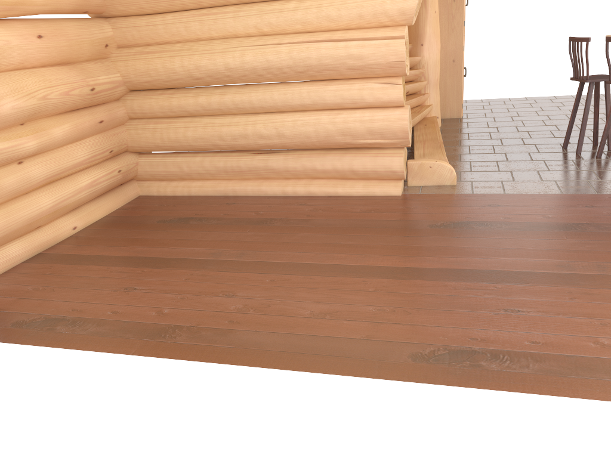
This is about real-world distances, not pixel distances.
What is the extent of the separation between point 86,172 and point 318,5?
113 inches

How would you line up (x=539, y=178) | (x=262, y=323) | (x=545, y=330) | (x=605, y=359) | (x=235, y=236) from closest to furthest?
(x=605, y=359) → (x=545, y=330) → (x=262, y=323) → (x=235, y=236) → (x=539, y=178)

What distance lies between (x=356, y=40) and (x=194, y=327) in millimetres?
3188

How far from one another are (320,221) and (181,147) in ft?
6.62

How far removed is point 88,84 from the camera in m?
5.21

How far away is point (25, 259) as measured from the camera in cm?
463

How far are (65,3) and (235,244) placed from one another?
2893mm

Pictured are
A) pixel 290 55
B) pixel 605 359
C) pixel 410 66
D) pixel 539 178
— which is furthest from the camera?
pixel 410 66

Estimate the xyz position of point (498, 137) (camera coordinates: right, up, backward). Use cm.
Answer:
(272, 129, -745)

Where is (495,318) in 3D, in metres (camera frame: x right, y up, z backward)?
(1.13, -0.53, -3.15)

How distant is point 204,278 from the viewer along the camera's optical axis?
157 inches

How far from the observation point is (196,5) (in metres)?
5.45

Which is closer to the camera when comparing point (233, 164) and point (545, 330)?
point (545, 330)

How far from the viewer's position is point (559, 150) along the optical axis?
6.53 meters

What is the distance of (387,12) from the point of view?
4.92 metres

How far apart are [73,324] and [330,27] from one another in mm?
3558

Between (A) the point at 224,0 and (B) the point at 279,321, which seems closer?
(B) the point at 279,321

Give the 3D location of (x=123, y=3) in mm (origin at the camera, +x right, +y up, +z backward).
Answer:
(-1916, 2382, -5581)

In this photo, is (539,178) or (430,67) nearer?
(539,178)

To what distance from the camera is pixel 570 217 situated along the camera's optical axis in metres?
4.50

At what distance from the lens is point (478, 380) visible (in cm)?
264

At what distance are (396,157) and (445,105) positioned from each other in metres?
4.16

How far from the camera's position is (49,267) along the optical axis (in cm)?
444
